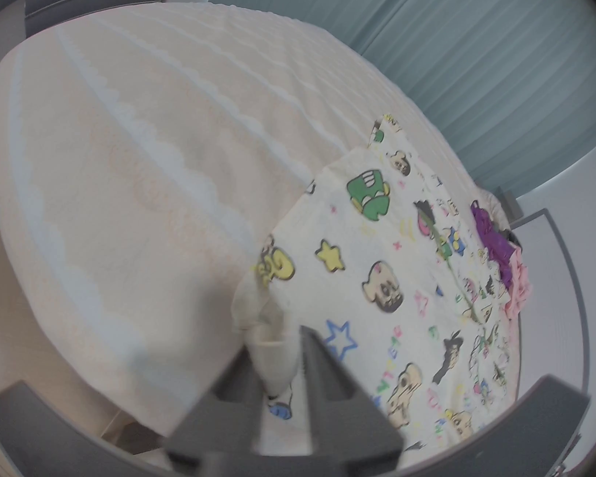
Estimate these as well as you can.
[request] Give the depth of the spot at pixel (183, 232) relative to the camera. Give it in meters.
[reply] 0.083 metres
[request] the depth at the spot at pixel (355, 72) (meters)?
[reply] 0.432 metres
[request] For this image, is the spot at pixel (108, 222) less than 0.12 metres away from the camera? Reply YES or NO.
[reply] YES
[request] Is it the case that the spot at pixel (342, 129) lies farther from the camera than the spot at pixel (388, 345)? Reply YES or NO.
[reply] YES
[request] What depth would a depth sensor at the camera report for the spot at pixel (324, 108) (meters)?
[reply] 0.210 metres
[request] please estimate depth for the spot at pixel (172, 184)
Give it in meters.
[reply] 0.087 metres
